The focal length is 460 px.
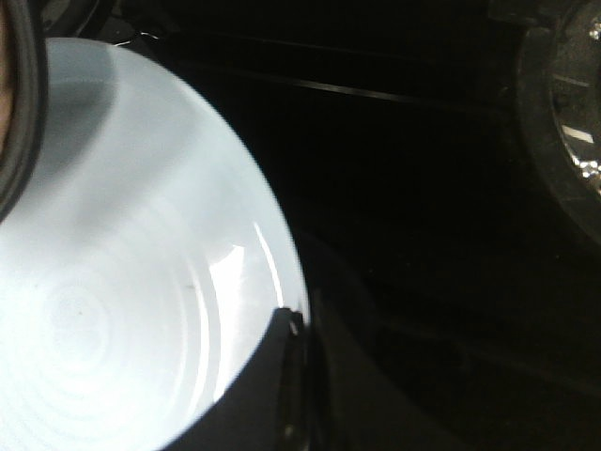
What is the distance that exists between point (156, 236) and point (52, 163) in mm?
41

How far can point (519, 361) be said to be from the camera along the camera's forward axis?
0.179m

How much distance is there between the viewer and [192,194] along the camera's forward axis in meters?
0.133

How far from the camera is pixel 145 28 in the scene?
0.919 feet

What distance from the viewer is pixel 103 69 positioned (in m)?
0.132

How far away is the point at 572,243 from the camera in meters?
0.187

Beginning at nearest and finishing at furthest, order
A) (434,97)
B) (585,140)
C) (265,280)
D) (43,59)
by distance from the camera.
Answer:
(43,59) → (265,280) → (585,140) → (434,97)

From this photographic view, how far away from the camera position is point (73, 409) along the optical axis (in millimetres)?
144

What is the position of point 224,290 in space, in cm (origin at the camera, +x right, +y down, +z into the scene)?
(-2.1, 2.2, 13.3)

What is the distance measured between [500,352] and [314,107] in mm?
138

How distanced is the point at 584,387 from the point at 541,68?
0.130m

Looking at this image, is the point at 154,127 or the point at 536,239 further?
the point at 536,239

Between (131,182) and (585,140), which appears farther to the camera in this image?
(585,140)

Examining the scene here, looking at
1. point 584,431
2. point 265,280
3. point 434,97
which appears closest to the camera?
point 265,280

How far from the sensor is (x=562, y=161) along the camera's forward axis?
18.8 cm

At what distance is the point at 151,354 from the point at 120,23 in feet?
0.753

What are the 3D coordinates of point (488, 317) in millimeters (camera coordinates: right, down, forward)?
(77, 41, 187)

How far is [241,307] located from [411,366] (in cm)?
9.2

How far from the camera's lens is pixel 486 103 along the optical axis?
8.40 inches

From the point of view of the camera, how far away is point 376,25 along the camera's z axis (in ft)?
0.781

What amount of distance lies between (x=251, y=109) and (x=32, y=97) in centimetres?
14.3

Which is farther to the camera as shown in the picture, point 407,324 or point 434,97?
point 434,97

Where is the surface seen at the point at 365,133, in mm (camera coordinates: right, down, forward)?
(33, -39, 222)
